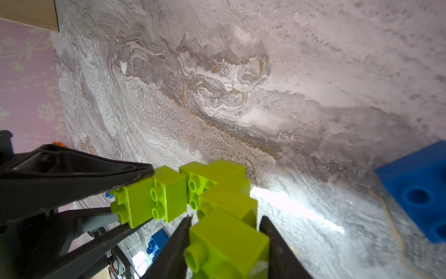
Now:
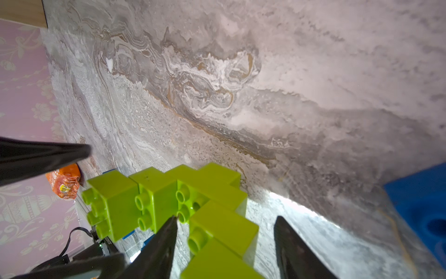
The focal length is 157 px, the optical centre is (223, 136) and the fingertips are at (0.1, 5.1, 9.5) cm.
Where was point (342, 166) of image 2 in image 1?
[340, 156]
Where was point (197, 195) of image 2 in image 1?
[207, 182]
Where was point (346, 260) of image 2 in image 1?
[344, 239]
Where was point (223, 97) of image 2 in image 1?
[235, 97]
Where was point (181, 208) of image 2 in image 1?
[193, 196]
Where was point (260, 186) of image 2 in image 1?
[268, 177]
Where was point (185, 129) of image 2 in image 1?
[197, 127]
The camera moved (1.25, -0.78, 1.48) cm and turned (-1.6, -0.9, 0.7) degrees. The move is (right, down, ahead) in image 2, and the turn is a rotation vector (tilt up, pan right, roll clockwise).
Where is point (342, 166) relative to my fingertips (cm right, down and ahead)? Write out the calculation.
In image 1: (340, 156)
Lens distortion: small
Without the rotation = (340, 156) rotated by (1.6, 0.9, -0.7) degrees = (344, 150)
Disparity in y = 150 − 166 = -16 px
Pixels from centre = 150 − 136 = 14 px
Depth = (focal length × move down − pixels from centre × move ahead) / disparity = (157 × (-0.78) − 14 × 1.48) / (-16) = (-122.46 − 20.72) / (-16) = -143.18 / (-16) = 8.9 cm
Right of the camera = (x − centre x) × depth / focal length = (342 − 223) × 8.9 / 157 = 6.7 cm
Down from the camera = (y − centre y) × depth / focal length = (166 − 136) × 8.9 / 157 = 1.7 cm
Offset = (right, down, depth) − fingertips = (6.7, 1.7, 8.9) − (0.1, 5.1, 9.5) = (6.6, -3.4, -0.6) cm
If I closed now, would that point be between the fingertips? no
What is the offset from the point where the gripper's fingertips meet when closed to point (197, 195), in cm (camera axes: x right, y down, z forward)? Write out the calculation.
In image 1: (207, 182)
Lens distortion: small
Without the rotation = (207, 182) rotated by (1.6, 0.9, -0.7) degrees = (210, 177)
Disparity in y = 177 − 195 = -18 px
Pixels from centre = 177 − 136 = 41 px
Depth = (focal length × move down − pixels from centre × move ahead) / disparity = (157 × (-0.78) − 41 × 1.48) / (-18) = (-122.46 − 60.68) / (-18) = -183.14 / (-18) = 10.2 cm
Right of the camera ≈ -1.6 cm
Down from the camera ≈ 3.6 cm
Offset = (right, down, depth) − fingertips = (-1.6, 3.6, 10.2) − (0.1, 5.1, 9.5) = (-1.7, -1.5, 0.7) cm
If I closed now, would that point be between the fingertips? maybe
